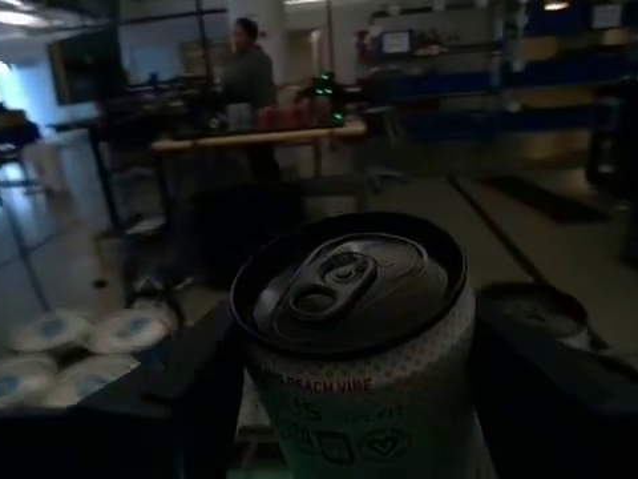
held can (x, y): (x=356, y=338)
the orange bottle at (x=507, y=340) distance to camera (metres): Not found
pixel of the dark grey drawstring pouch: Not in frame
